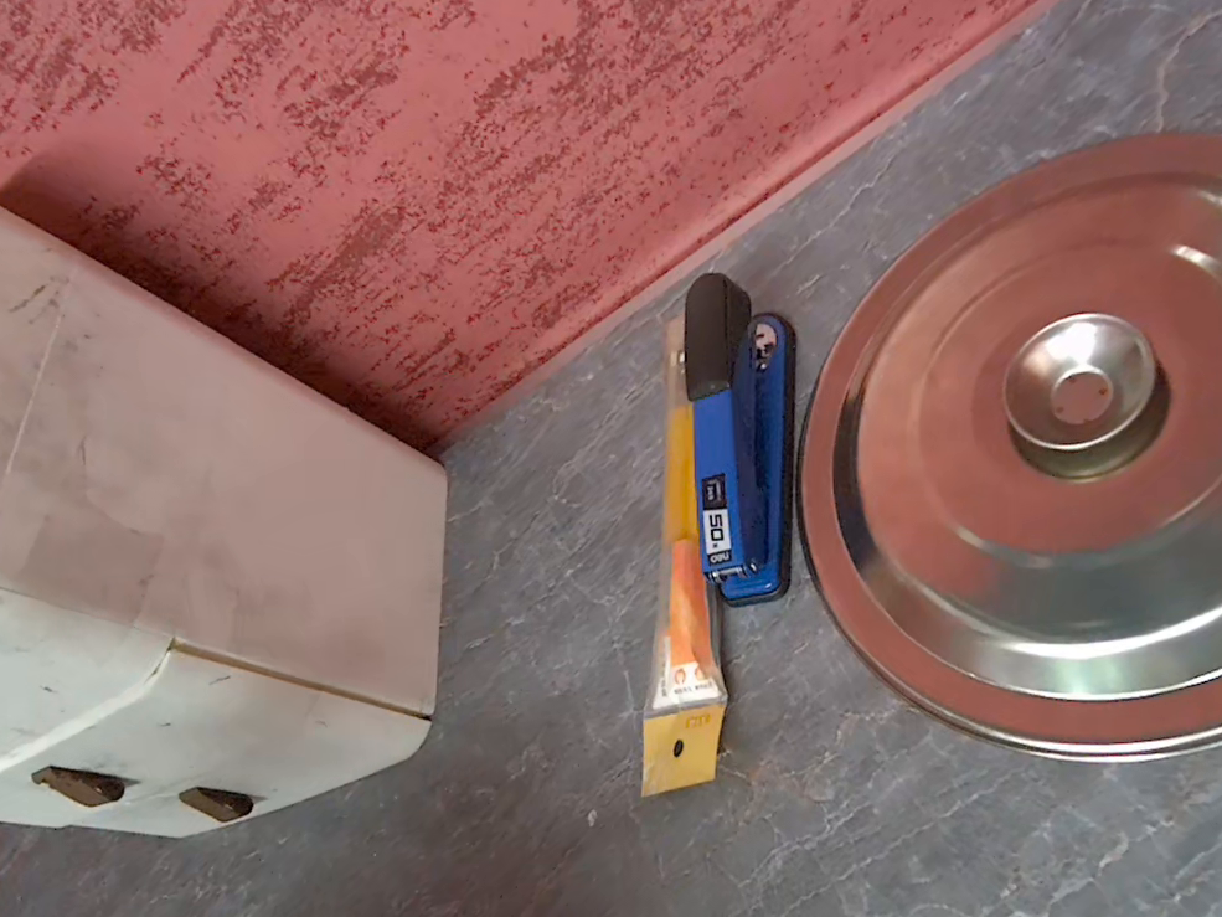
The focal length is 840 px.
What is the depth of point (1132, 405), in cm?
31.8
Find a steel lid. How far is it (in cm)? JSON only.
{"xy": [1151, 452], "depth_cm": 31.7}
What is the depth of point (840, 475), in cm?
39.9
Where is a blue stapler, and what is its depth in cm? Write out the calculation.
Pixel: (737, 348)
Opposite edges: (739, 287), (739, 603)
Span in pixels = 603 - 287 = 316 px
True span ~ 14.7 cm
Depth = focal length * true span / span in pixels = 840 * 14.7 / 316 = 39.1 cm
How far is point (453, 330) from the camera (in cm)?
55.6
